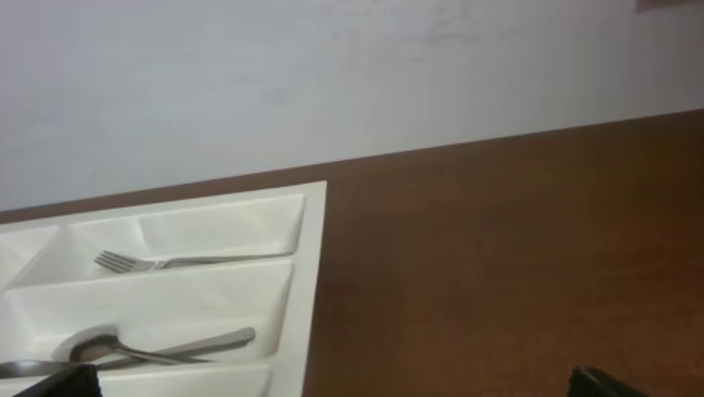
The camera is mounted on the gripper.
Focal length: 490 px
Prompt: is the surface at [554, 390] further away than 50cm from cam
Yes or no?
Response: no

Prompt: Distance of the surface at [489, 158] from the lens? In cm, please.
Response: Around 58cm.

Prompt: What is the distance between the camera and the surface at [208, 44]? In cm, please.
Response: Approximately 58cm.

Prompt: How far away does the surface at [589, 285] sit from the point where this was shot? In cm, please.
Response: The camera is 36cm from the surface at [589, 285].

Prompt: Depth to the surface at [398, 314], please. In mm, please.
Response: Around 359mm.

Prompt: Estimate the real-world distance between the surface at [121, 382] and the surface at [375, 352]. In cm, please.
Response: It's about 16cm.

